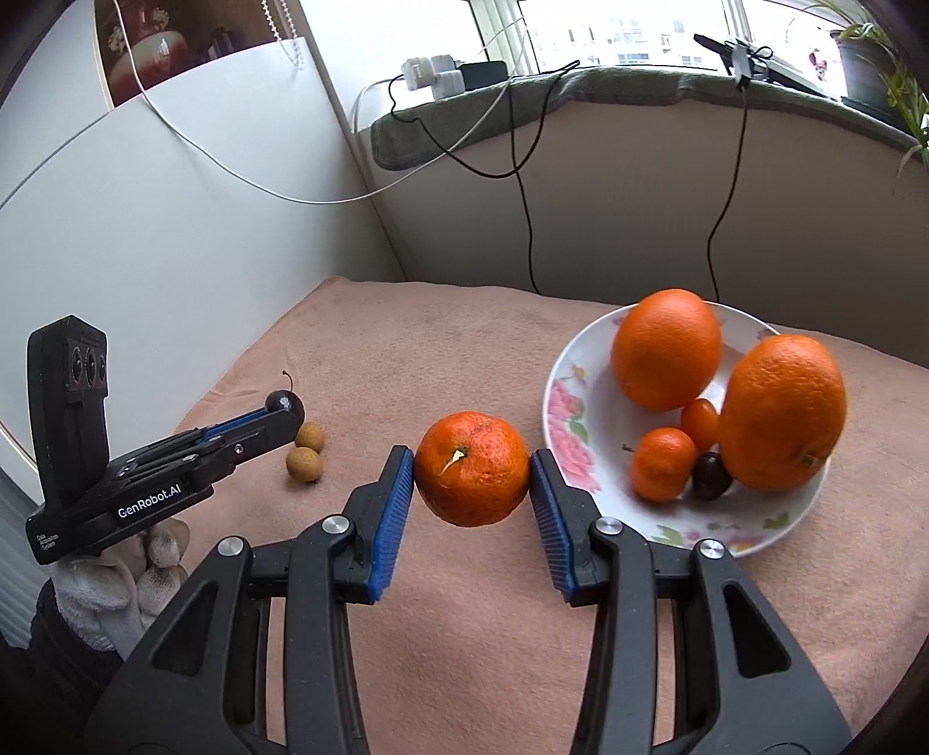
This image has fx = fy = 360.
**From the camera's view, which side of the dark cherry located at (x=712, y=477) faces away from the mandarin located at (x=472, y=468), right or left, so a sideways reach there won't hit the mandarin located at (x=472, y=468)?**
right

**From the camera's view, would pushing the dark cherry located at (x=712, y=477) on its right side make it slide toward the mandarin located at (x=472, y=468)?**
yes

